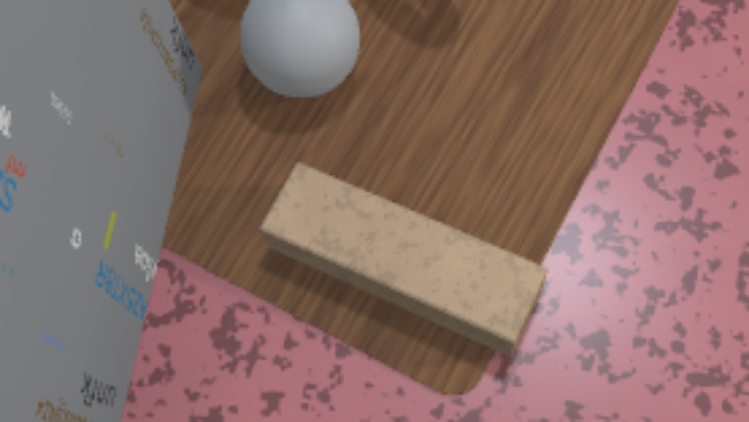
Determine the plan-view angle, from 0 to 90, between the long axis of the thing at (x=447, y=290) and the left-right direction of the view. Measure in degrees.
about 27°
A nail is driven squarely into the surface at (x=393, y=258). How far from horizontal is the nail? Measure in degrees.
about 90°
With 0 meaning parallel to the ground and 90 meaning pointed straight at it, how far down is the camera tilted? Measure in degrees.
about 67°
